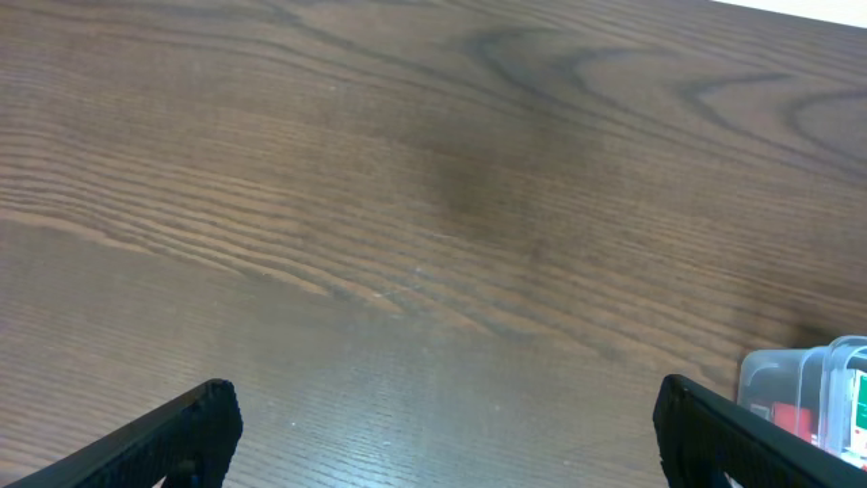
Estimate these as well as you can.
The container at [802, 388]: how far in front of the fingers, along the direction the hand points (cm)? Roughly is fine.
15
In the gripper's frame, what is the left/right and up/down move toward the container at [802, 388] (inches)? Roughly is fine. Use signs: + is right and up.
10, -6
